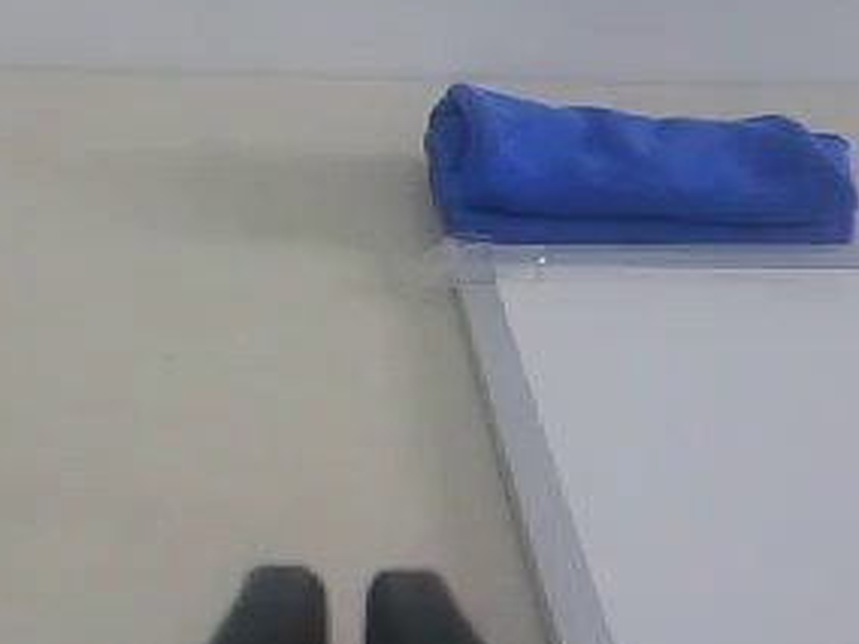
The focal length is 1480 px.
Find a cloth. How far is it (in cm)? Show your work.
Pixel: (645, 170)
Opposite edges: (428, 159), (858, 202)
Size in pixels = √((858 − 428)² + (202 − 159)²) = 432 px
Real size ≈ 16.3 cm
Depth = focal length × real size / size in pixels = 1480 × 16.3 / 432 = 55.8 cm
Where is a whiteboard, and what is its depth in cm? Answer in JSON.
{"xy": [857, 551], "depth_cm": 42.6}
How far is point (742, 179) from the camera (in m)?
0.566
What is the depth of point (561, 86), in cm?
70.0
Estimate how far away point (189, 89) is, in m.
0.675
